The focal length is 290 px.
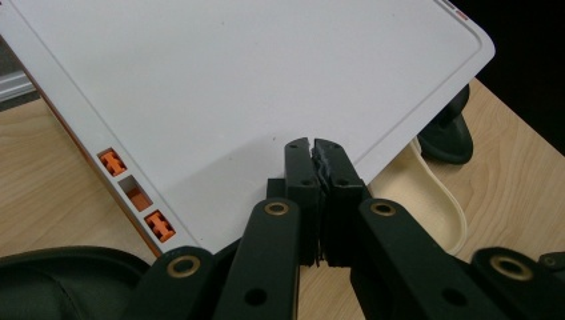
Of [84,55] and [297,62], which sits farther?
[297,62]

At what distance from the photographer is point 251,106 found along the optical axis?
121mm

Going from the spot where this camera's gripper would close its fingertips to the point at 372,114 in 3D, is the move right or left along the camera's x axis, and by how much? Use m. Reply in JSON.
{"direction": "right", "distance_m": 0.032}

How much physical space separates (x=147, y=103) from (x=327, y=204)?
0.251 ft

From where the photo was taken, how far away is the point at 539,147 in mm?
445

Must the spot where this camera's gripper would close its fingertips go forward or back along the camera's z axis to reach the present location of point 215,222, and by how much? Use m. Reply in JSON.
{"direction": "back", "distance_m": 0.017}

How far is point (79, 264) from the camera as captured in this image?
20.4cm

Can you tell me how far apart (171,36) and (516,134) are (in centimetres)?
52.5

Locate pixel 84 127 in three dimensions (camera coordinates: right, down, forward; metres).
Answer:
(-0.065, -0.011, 0.095)

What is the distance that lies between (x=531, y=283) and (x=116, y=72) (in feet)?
0.440

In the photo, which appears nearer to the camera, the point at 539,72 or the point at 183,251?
the point at 183,251

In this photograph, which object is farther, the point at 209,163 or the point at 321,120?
the point at 321,120

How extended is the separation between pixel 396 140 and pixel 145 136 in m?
0.105

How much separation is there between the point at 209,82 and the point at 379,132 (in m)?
0.078

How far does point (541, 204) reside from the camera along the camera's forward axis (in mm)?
388

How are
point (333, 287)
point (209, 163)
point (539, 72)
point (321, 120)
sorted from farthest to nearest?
point (539, 72) > point (333, 287) > point (321, 120) > point (209, 163)

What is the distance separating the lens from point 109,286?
0.204 metres

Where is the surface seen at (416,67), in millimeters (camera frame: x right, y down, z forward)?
(76, -52, 162)

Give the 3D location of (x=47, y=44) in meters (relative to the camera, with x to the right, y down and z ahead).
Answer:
(-0.087, -0.043, 0.106)

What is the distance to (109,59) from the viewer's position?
0.364 ft

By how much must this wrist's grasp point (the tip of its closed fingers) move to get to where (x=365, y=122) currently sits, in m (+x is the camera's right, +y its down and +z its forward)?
(0.028, -0.024, 0.021)

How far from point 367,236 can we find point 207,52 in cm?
10.3

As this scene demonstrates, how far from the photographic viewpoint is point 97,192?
0.813 ft

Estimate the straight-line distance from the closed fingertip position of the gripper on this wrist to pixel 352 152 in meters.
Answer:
0.021

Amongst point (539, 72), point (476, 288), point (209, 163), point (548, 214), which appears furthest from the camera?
point (539, 72)

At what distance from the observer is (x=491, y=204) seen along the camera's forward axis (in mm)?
363

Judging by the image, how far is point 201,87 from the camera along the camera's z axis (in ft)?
0.387
